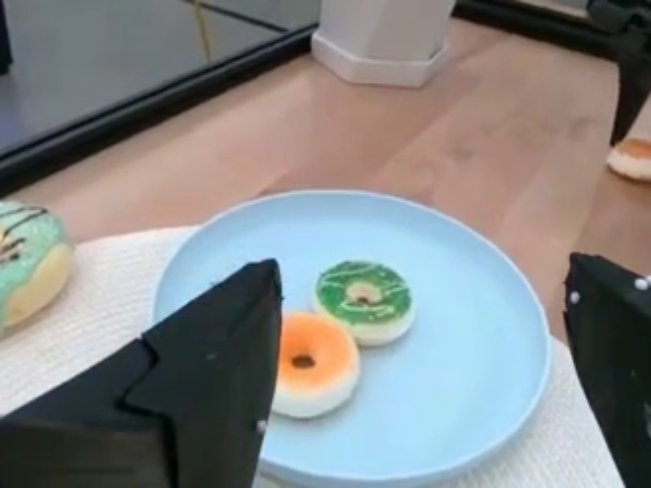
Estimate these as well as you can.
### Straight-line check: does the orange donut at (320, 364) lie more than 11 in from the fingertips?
no

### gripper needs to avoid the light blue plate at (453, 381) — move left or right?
left

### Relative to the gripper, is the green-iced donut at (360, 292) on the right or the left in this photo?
left

